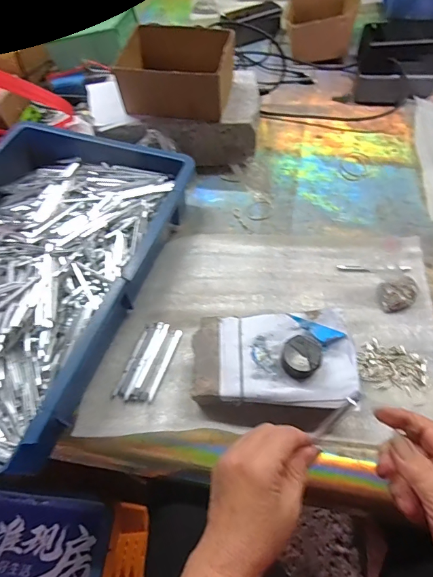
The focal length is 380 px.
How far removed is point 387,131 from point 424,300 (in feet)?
1.08

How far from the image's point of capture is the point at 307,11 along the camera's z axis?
757 mm

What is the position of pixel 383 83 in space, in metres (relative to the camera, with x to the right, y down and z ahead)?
(0.284, -0.348, 0.644)

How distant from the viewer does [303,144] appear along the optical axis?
24.47 inches

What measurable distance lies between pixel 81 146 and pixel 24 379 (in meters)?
0.33

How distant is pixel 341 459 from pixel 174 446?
0.559 feet

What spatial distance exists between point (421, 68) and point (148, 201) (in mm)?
501

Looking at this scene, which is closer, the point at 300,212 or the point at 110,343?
the point at 110,343

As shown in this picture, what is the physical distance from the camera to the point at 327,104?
2.179 feet

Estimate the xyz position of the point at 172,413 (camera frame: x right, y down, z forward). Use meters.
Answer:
(-0.047, 0.132, 0.404)

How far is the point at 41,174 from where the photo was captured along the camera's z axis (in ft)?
1.81

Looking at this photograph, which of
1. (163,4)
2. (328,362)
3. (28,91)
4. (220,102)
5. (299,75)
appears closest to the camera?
(328,362)

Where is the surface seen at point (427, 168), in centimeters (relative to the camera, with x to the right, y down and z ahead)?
(31.0, -17.6, 55.6)

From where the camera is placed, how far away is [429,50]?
2.088 feet

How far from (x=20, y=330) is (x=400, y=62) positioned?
2.307 feet

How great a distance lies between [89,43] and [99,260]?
437 millimetres

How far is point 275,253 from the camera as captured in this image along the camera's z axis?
502mm

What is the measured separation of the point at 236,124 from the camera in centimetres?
54.5

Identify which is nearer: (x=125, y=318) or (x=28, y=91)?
(x=125, y=318)

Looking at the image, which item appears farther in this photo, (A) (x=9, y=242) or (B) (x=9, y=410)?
(A) (x=9, y=242)

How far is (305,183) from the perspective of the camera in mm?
575

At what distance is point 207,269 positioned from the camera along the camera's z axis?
1.590 ft

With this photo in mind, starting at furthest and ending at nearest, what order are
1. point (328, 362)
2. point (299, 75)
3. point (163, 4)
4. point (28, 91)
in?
point (163, 4) → point (299, 75) → point (28, 91) → point (328, 362)
